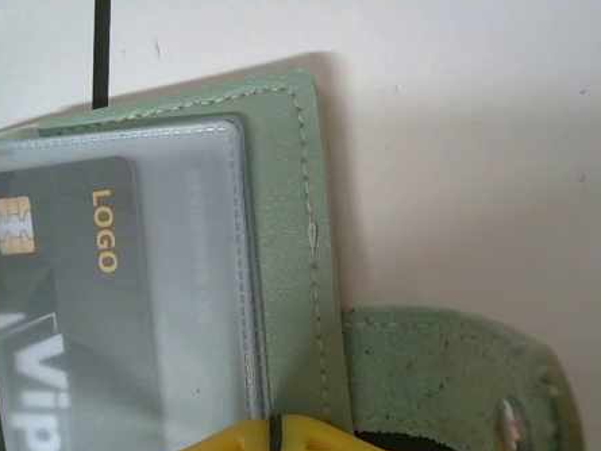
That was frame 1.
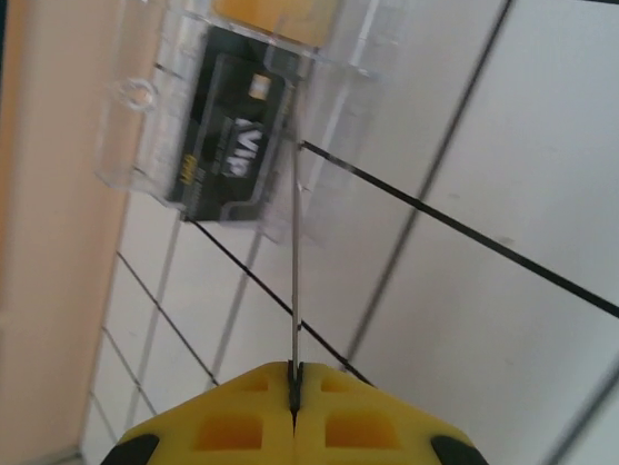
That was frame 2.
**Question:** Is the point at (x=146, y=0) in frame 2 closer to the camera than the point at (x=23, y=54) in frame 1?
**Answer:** No.

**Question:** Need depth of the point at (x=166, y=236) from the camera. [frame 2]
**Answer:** 15.3 inches.

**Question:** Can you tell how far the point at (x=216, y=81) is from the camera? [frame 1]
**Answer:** 4.0 inches.

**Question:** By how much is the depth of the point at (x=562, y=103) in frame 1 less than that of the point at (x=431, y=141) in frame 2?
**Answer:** 4.9 inches.

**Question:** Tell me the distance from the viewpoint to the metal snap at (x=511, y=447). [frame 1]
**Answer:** 3.4 inches.

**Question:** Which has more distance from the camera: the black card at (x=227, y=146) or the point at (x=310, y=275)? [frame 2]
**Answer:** The point at (x=310, y=275).

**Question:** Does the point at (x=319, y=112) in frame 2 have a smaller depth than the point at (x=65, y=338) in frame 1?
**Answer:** No.

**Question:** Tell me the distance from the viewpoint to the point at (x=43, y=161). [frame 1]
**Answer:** 4.0 inches.

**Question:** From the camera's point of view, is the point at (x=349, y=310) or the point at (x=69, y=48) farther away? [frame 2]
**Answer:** The point at (x=69, y=48).

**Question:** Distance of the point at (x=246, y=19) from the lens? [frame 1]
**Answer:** 4.0 inches.

